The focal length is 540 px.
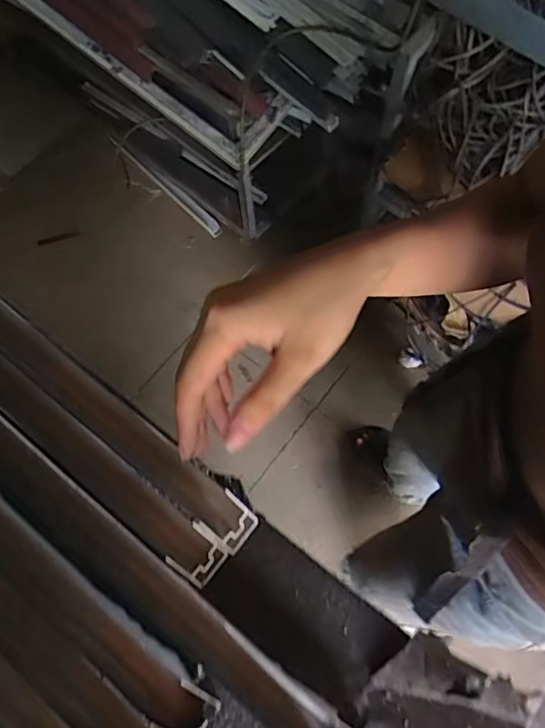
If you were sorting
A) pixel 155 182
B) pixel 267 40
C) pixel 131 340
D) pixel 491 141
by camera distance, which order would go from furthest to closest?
pixel 155 182 > pixel 131 340 > pixel 267 40 > pixel 491 141

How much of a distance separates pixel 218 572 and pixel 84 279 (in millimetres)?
1499

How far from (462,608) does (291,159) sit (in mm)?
1505

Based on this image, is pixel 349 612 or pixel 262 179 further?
pixel 262 179

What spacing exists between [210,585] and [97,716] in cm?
9.8

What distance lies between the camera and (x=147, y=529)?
39.9 centimetres

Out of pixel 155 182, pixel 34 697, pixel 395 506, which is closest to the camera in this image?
pixel 34 697

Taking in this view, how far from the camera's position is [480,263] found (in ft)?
1.264

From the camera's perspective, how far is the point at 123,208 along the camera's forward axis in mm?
1873

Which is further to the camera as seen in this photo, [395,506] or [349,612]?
[395,506]

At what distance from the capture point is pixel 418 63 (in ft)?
3.300

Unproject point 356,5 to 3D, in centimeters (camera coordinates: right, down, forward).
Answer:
(20.2, -86.1, 125.2)

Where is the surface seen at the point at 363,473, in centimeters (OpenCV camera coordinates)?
(25.4, 30.3, 150.9)

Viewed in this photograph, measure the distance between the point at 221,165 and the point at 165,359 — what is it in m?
0.615

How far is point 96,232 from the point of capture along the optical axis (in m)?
1.835

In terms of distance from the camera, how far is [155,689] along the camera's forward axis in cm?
36.0

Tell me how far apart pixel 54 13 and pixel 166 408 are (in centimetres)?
107.9

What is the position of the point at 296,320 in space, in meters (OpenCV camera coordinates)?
(0.012, -0.023, 0.281)

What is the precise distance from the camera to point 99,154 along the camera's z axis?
195.5 cm

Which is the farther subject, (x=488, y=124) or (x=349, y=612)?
(x=488, y=124)

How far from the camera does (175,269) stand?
178.7cm

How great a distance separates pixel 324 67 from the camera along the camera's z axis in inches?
44.71

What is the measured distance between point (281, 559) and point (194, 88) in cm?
116.1
